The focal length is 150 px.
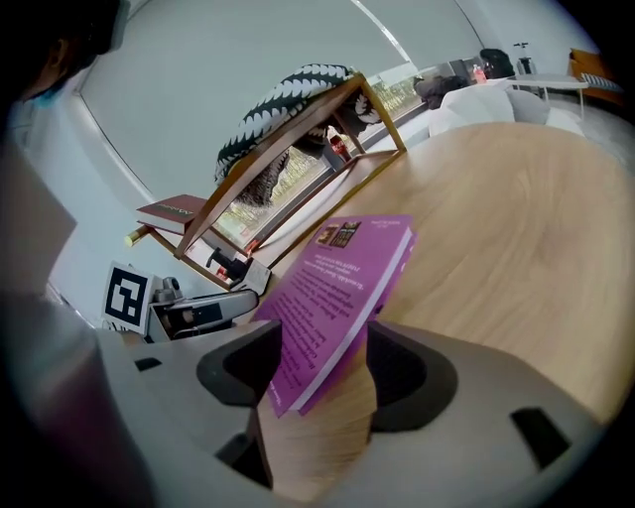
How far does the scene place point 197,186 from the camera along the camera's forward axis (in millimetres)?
627

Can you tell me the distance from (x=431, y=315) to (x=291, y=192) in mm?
1007

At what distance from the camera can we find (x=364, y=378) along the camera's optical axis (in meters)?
0.101

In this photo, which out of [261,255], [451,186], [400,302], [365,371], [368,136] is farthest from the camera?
[368,136]

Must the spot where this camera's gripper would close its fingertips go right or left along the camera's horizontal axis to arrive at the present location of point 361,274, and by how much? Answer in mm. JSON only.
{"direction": "right", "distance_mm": 46}

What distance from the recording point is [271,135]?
0.798 ft

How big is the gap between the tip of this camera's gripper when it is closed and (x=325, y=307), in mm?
40

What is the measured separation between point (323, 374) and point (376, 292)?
84mm

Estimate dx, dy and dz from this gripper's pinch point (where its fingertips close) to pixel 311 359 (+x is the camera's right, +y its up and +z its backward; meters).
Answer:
(-0.003, -0.043, -0.007)

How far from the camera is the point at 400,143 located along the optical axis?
32.9 cm

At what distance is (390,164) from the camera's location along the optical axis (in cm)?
33.5

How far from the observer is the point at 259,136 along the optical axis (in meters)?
0.228

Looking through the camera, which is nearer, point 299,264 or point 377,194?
point 299,264

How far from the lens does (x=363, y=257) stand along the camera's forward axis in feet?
0.514

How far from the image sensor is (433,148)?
0.839ft

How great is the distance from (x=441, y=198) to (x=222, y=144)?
35.10 inches

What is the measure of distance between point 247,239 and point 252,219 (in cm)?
14.9

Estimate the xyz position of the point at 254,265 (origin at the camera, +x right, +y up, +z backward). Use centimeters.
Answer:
(-15.1, -3.4, -31.5)

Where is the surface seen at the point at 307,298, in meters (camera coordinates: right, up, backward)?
(-0.018, -0.057, -0.171)

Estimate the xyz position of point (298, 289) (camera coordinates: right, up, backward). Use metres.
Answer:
(-0.032, -0.052, -0.194)

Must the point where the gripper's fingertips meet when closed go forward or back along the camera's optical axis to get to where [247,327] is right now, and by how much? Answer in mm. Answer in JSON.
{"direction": "back", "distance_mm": 35}

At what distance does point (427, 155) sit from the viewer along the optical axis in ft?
0.839

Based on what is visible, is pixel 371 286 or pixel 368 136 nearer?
pixel 371 286

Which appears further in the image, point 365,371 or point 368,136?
point 368,136

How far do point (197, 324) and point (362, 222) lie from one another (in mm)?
231

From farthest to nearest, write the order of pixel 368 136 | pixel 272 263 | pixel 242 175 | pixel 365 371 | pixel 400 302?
pixel 368 136, pixel 272 263, pixel 242 175, pixel 400 302, pixel 365 371

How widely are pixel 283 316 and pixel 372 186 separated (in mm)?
317
